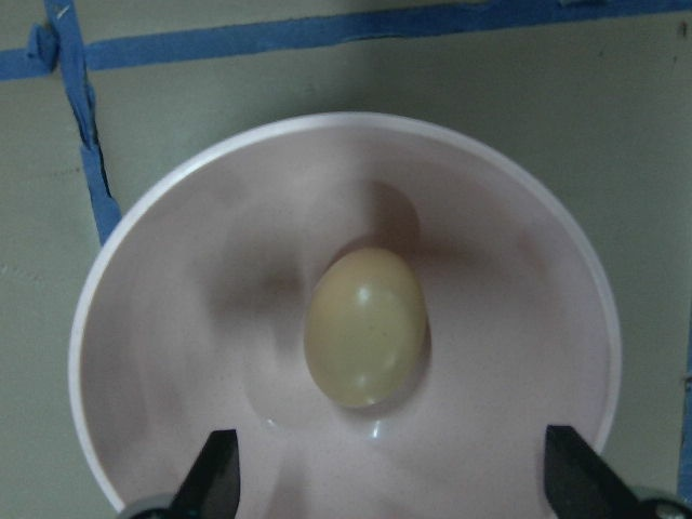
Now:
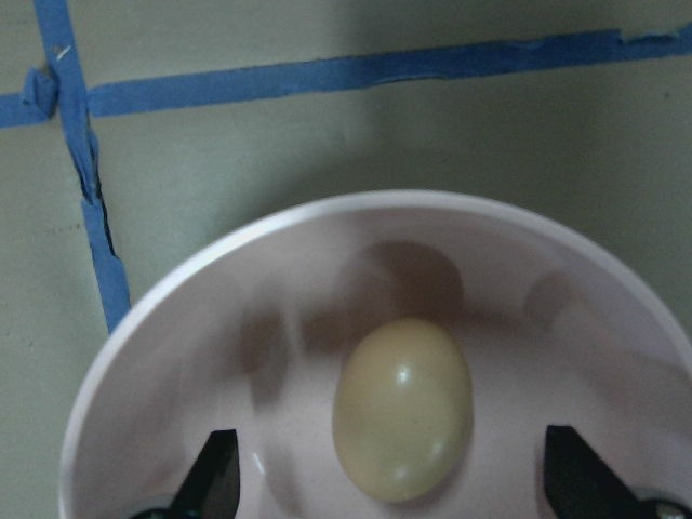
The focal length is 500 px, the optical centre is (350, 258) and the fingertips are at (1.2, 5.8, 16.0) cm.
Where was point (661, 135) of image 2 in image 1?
[595, 91]
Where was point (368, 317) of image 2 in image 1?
[337, 253]
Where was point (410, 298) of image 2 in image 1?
[374, 236]
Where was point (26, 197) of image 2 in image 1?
[31, 143]
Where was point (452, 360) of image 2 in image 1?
[407, 281]
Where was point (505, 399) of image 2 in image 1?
[458, 326]
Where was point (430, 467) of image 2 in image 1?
[388, 372]
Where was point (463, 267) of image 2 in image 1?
[419, 205]
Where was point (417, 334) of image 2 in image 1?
[378, 262]
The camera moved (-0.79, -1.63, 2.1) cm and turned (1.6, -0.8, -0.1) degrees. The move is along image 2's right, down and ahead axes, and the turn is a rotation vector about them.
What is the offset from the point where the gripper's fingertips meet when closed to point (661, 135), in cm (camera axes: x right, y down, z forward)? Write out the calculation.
Same point in image 1: (595, 91)
Lens distortion: small
Corrected for the turn = (595, 91) rotated by (-1.6, 0.8, 0.1) degrees = (602, 106)
Parallax in x = 602 - 661 = -59 px
Pixels from centre = 602 - 350 = 252 px
Depth = (focal length · move right - pixels from centre · move ahead) / parallax = (500 · (-0.79) - 252 · 2.1) / (-59) = (-395 - 529.2) / (-59) = -924.2 / (-59) = 15.7 cm
Right of the camera = (x - centre x) · depth / focal length = (661 - 350) · 15.7 / 500 = 9.8 cm
Down from the camera = (y - centre y) · depth / focal length = (135 - 258) · 15.7 / 500 = -3.9 cm
Offset = (right, down, depth) - fingertips = (9.8, -3.9, 15.7) - (1.2, 5.8, 16.0) = (8.6, -9.7, -0.3) cm
Between the fingers? no
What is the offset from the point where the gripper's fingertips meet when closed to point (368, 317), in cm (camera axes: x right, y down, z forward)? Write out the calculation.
Same point in image 1: (337, 253)
Lens distortion: small
Corrected for the turn = (337, 253) rotated by (-1.6, 0.8, 0.1) degrees = (344, 267)
Parallax in y = 267 - 317 = -50 px
Pixels from centre = 267 - 258 = 9 px
Depth = (focal length · move down - pixels from centre · move ahead) / parallax = (500 · (-1.63) - 9 · 2.1) / (-50) = (-815 - 18.9) / (-50) = -833.9 / (-50) = 16.7 cm
Right of the camera = (x - centre x) · depth / focal length = (368 - 350) · 16.7 / 500 = 0.6 cm
Down from the camera = (y - centre y) · depth / focal length = (317 - 258) · 16.7 / 500 = 2.0 cm
Offset = (right, down, depth) - fingertips = (0.6, 2.0, 16.7) - (1.2, 5.8, 16.0) = (-0.6, -3.8, 0.7) cm
Between the fingers? no
